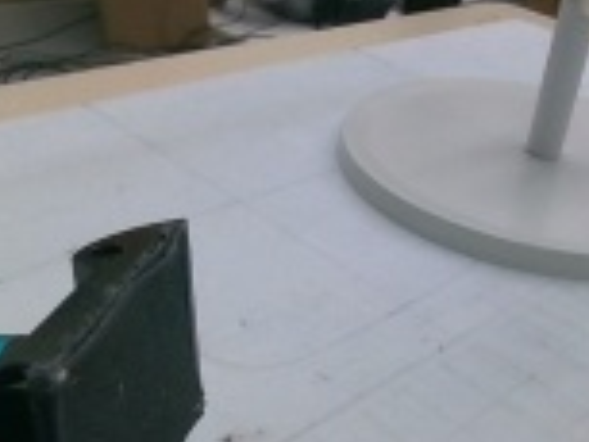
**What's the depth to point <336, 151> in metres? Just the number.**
0.436

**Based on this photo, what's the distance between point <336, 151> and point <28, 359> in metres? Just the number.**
0.368

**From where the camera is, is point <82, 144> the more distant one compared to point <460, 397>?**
yes

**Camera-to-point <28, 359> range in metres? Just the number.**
0.074

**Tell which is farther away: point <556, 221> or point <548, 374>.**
point <556, 221>

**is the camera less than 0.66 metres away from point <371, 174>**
yes

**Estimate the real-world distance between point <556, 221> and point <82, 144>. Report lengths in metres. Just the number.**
0.228

